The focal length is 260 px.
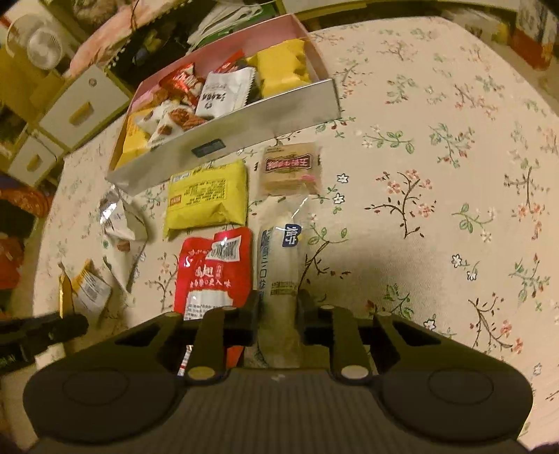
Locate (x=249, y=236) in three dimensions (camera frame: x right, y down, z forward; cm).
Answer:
(-2.1, -0.1, 19.0)

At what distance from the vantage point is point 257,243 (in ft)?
0.634

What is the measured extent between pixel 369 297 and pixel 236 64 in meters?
0.281

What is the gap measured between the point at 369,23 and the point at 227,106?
0.874ft

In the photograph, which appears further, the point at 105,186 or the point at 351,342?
the point at 105,186

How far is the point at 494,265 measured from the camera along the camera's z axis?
131mm

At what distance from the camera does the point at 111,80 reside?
57.9cm

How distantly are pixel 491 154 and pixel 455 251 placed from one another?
0.331 ft

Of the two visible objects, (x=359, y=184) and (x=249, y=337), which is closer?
(x=249, y=337)

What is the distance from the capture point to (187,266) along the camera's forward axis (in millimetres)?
207

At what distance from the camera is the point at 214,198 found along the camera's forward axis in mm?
191

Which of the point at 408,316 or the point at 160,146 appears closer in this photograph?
the point at 408,316

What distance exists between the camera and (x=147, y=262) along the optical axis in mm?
227

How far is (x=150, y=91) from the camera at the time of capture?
266mm

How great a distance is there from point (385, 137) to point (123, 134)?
0.981 feet

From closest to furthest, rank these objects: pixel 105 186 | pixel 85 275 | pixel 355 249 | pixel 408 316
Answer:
pixel 408 316
pixel 355 249
pixel 85 275
pixel 105 186

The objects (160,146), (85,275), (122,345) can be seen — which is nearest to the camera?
(122,345)

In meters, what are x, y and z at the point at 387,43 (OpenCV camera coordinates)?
(0.140, -0.246, 0.239)

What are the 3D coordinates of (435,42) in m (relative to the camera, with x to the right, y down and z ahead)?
(0.207, -0.254, 0.219)

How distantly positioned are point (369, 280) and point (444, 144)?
0.131 meters

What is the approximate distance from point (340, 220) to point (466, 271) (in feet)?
0.320

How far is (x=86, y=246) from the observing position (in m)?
0.272

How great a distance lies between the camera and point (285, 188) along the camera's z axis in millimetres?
190
